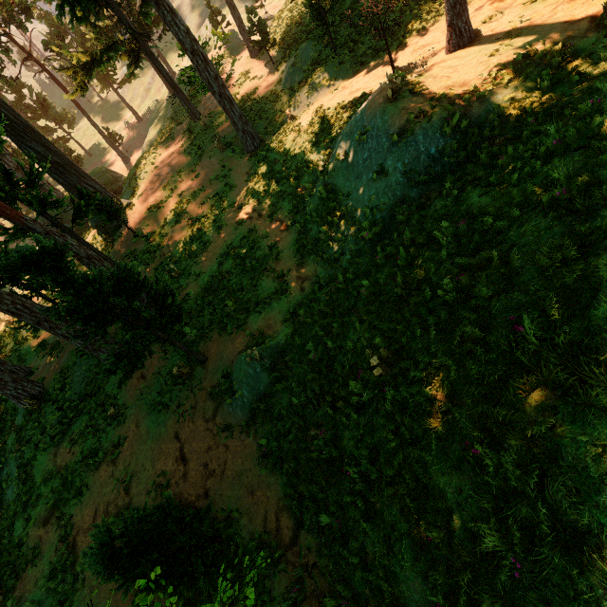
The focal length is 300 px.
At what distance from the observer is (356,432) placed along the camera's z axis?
6.46 metres

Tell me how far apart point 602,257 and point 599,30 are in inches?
321

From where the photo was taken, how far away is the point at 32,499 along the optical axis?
416 inches

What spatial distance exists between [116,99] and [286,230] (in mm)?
61358

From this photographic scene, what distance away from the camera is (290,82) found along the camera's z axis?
19.6 m

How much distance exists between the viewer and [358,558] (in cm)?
581

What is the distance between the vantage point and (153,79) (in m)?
50.6

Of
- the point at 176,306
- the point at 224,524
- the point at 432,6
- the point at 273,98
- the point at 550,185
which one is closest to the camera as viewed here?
the point at 550,185

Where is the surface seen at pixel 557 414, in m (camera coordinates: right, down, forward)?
(2.42, 1.06, 2.90)

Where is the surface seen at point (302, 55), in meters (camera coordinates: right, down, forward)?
(-0.09, -15.73, 19.25)

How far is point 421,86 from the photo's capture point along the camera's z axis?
9328mm

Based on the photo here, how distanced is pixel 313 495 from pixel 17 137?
81.7 feet

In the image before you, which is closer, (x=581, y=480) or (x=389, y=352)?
(x=581, y=480)

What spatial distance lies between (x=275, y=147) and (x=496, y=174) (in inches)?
505

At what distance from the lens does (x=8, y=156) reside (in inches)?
1032

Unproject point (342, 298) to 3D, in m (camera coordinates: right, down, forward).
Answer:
(1.14, -0.15, 8.80)

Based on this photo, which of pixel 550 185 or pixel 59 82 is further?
pixel 59 82

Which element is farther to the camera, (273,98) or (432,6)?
(273,98)

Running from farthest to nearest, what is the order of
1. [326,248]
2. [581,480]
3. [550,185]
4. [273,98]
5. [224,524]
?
[273,98] > [326,248] > [224,524] > [550,185] > [581,480]

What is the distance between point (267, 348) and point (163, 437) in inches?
186

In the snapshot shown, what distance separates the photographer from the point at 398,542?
4.97 meters

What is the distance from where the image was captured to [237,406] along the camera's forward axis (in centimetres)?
916

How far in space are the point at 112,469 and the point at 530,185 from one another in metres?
13.7
